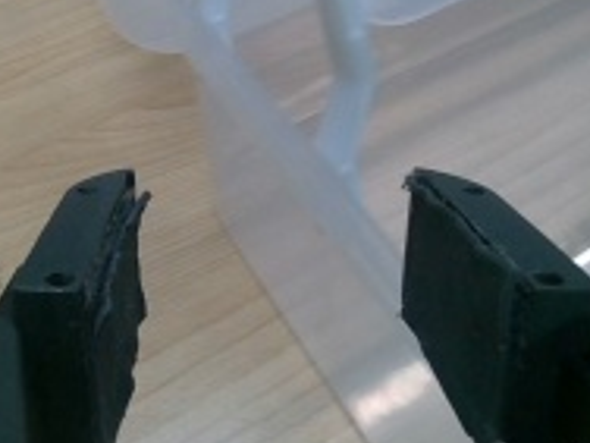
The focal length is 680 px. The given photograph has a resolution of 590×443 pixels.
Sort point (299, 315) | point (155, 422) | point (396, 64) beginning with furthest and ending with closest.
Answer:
point (396, 64) → point (299, 315) → point (155, 422)

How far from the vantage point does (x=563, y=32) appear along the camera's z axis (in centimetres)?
32.4

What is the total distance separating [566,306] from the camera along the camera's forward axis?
0.255ft

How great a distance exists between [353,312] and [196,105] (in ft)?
0.380

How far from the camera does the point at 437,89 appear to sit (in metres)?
0.301

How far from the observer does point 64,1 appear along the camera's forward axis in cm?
32.7

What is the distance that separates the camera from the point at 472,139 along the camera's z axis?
0.287 meters

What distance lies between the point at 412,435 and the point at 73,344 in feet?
0.552

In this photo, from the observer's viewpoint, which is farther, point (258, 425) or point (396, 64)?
point (396, 64)

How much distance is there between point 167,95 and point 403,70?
10.5 cm

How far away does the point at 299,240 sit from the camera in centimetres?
22.9

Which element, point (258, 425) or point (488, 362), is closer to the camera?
point (488, 362)

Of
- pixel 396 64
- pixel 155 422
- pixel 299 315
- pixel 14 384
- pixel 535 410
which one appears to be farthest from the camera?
pixel 396 64

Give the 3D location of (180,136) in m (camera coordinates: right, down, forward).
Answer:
(-0.049, -0.036, 0.284)

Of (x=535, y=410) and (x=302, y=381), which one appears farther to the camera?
(x=302, y=381)

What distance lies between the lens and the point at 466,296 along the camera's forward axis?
9.0cm

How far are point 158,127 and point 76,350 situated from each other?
22.2cm

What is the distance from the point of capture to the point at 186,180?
272 millimetres

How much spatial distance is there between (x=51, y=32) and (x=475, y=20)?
0.202 metres

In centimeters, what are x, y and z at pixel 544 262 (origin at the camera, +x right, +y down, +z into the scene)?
(2.8, 0.5, 8.2)

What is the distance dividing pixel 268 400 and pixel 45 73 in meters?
0.181

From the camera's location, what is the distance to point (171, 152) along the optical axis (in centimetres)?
27.9

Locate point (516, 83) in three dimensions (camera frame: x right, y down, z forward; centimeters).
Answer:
(9.4, -6.0, 30.5)
